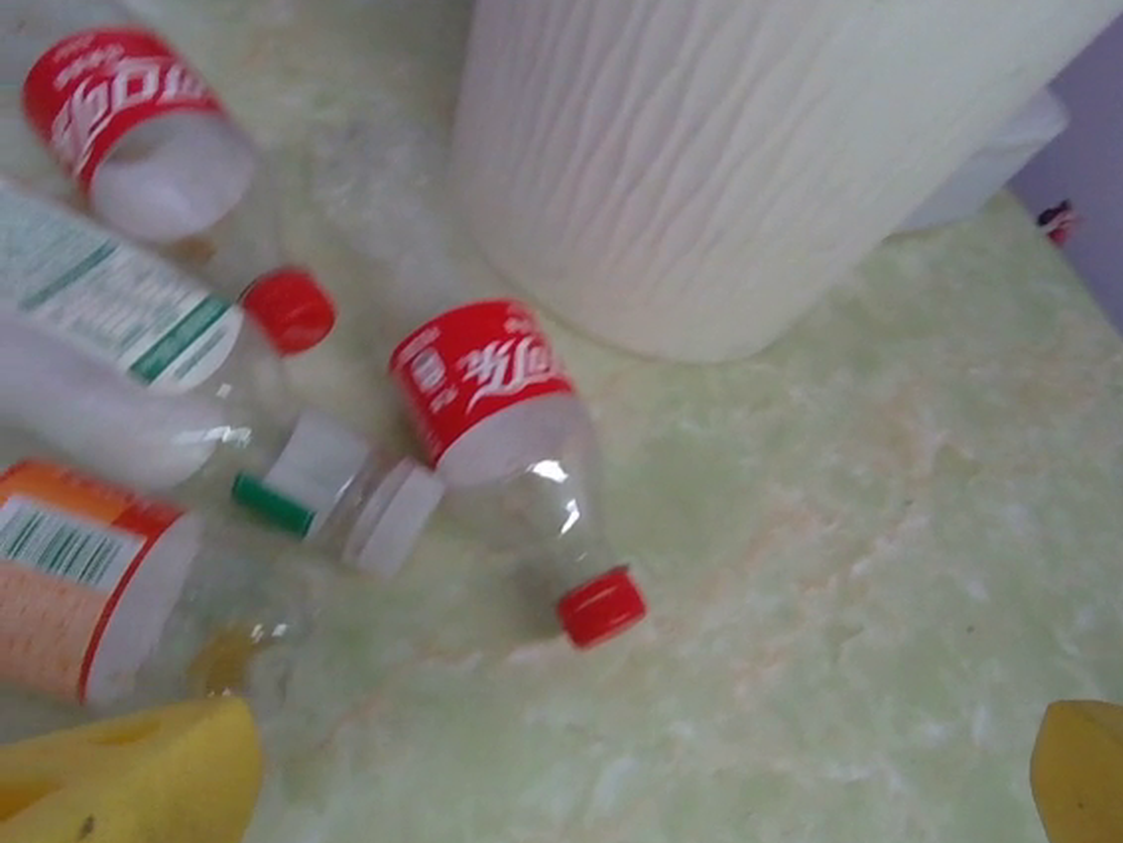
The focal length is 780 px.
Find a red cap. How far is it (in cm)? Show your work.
Pixel: (606, 605)
Edges: (563, 628), (638, 590)
Apparent span = √((638 - 563)² + (628 - 590)²) = 84 px
Real span ≈ 2.9 cm
Depth = focal length · real span / apparent span = 780 · 2.9 / 84 = 26.9 cm
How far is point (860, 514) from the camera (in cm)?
40.0
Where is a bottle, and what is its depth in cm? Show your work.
Pixel: (161, 161)
Edges: (93, 212), (224, 109)
Apparent span = √((224 - 93)² + (212 - 109)²) = 167 px
Real span ≈ 6.0 cm
Depth = focal length · real span / apparent span = 780 · 6.0 / 167 = 28.0 cm
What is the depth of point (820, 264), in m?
0.35
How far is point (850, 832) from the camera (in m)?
0.31
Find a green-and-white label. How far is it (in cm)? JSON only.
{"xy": [116, 300], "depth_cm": 23.4}
